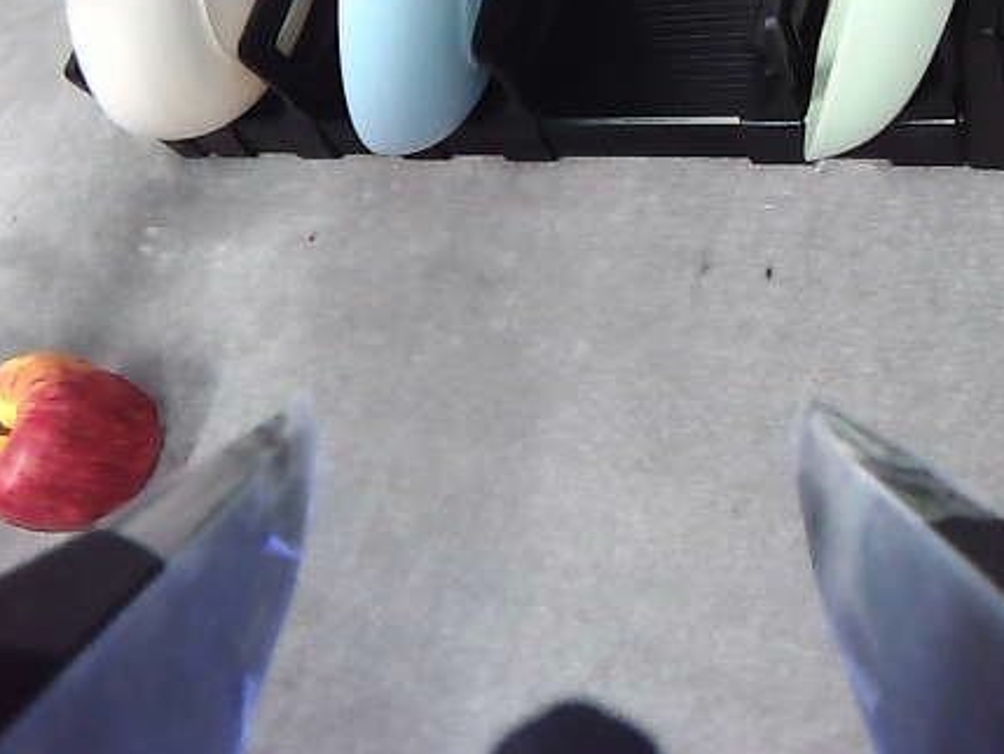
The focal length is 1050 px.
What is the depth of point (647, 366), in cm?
37.5
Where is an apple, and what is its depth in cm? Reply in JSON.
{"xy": [57, 439], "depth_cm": 41.0}
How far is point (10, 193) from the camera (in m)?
0.592
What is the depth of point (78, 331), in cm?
51.8
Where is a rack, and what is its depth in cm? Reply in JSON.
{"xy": [682, 22], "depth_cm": 43.0}
